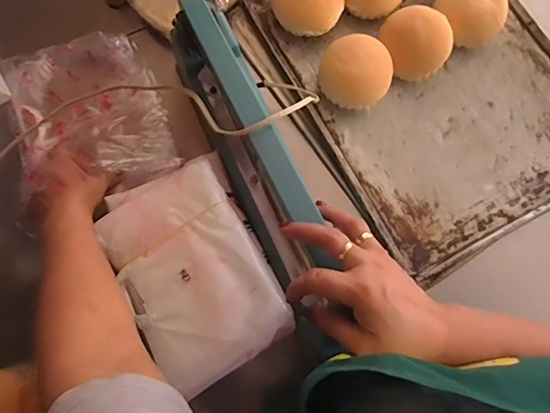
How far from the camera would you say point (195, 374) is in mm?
449

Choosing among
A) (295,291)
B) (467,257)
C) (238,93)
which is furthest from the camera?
(467,257)

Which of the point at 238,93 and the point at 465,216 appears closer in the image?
the point at 238,93

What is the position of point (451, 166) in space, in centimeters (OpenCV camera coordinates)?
(22.7, -5.2, 59.2)

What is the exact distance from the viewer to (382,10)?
593mm

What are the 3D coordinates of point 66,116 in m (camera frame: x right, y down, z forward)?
(-0.275, -0.119, 0.596)

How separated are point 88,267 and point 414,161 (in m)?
0.41

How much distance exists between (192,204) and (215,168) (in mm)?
52

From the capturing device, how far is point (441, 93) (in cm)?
61.0

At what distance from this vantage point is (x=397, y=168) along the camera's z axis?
58.5 cm

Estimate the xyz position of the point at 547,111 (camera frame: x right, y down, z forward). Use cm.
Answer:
(35.6, -12.5, 60.2)

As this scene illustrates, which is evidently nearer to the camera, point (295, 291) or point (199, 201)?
point (295, 291)

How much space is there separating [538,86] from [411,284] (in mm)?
405

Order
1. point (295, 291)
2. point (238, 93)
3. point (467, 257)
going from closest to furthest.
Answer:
point (295, 291), point (238, 93), point (467, 257)

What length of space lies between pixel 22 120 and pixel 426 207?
0.53 meters

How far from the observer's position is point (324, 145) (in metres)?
0.59

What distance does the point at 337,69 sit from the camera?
1.859 feet

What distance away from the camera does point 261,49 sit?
24.69 inches

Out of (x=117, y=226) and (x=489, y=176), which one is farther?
(x=489, y=176)

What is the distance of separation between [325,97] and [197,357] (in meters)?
0.35

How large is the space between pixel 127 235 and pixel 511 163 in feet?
1.57

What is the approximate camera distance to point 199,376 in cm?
44.9

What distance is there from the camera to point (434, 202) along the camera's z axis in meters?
0.58
